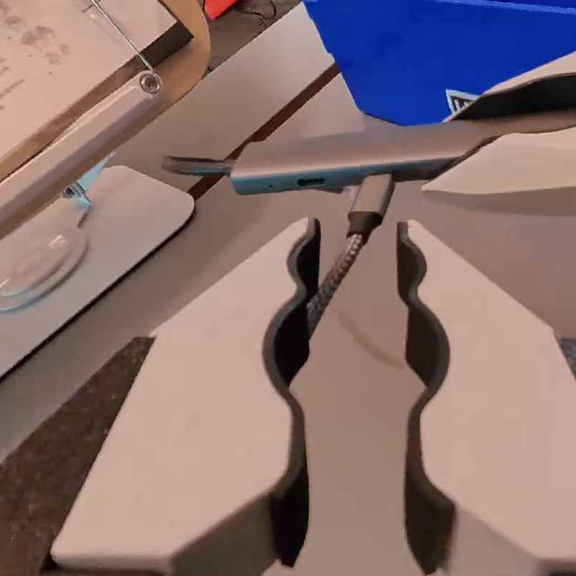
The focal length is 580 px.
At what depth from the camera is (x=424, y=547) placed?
77 mm

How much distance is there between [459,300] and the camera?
102 mm

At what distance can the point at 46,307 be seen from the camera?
0.419 meters

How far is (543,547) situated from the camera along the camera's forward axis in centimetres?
6.1

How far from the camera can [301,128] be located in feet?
1.519

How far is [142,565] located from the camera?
2.58 inches

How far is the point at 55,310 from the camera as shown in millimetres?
412
